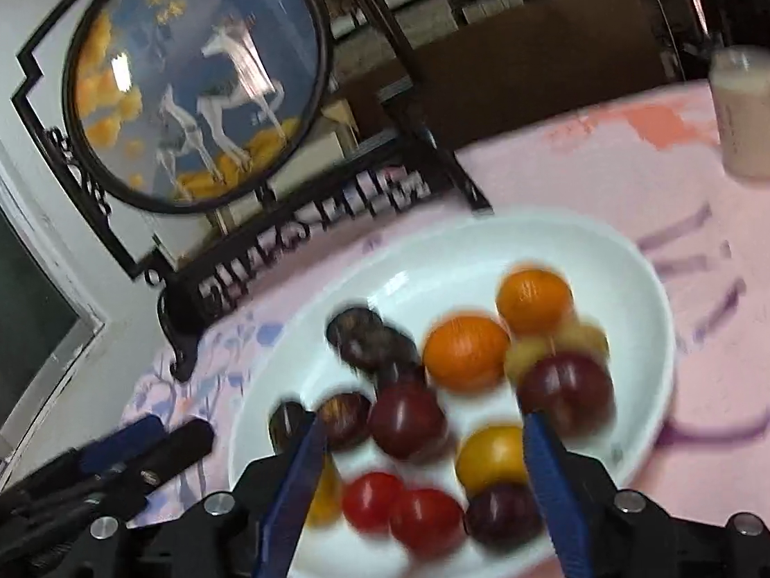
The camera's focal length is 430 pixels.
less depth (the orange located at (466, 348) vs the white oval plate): the orange
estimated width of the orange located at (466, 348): 40 millimeters
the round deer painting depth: 327 millimeters
